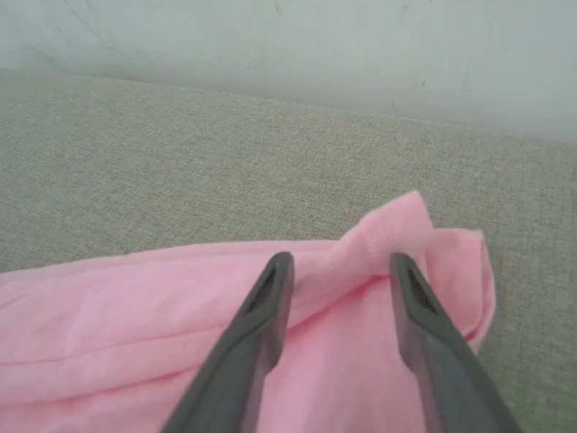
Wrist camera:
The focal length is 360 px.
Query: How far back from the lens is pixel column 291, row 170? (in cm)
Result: approximately 16.2 cm
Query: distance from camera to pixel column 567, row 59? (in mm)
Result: approximately 223 mm
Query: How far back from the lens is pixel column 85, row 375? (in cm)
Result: approximately 14.8 cm
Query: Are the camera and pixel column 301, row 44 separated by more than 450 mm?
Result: no
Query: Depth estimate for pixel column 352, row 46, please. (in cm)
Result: approximately 29.9 cm
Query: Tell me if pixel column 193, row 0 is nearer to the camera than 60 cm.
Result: yes
